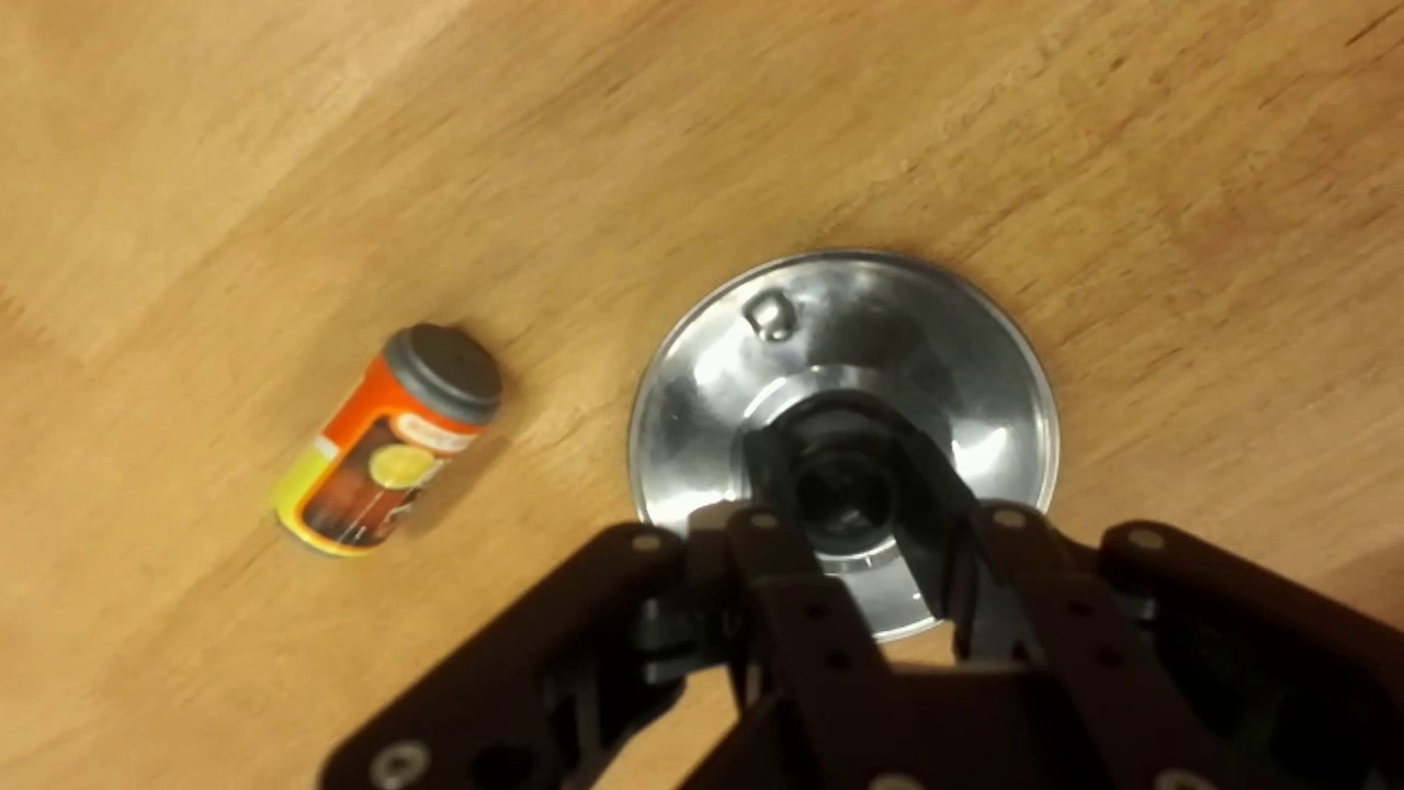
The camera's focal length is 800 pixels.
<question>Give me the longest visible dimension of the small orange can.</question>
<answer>about 5.8cm</answer>
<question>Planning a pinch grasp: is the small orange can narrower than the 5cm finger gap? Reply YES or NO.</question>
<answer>YES</answer>
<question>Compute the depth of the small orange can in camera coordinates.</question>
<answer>about 16.9cm</answer>
